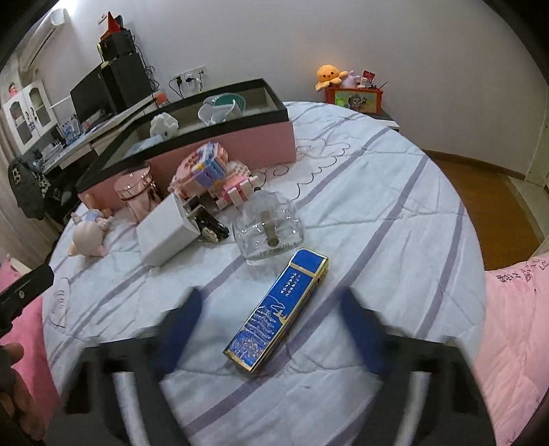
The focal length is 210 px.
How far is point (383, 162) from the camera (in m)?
0.19
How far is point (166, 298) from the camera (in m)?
0.14
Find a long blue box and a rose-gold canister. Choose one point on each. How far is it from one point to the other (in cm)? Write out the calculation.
Long blue box: at (278, 310), depth ~ 10.8 cm
Rose-gold canister: at (137, 196), depth ~ 16.8 cm
Offset in the image plane ~ 15.0 cm
Depth offset = 16.8 - 10.8 = 6.0 cm
Straight-line distance = sqrt(offset in the image plane**2 + depth offset**2) = sqrt(15.0**2 + 6.0**2) = 16.2 cm
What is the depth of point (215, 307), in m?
0.13
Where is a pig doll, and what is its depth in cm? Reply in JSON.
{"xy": [88, 237], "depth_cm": 16.5}
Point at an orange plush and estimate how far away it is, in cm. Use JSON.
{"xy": [331, 77], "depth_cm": 89.1}
